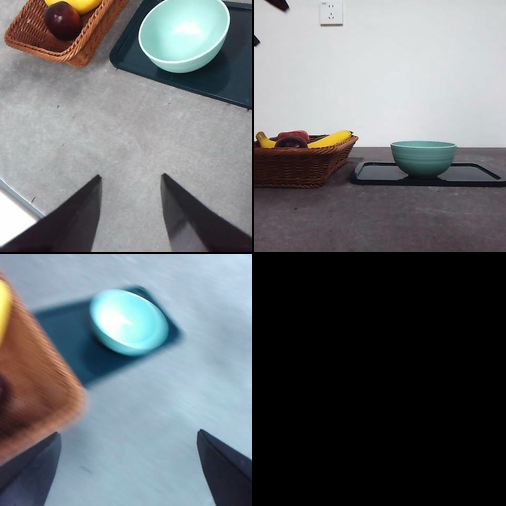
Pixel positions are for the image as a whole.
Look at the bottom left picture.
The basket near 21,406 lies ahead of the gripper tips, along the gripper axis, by 0.182 meters.
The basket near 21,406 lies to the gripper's left.
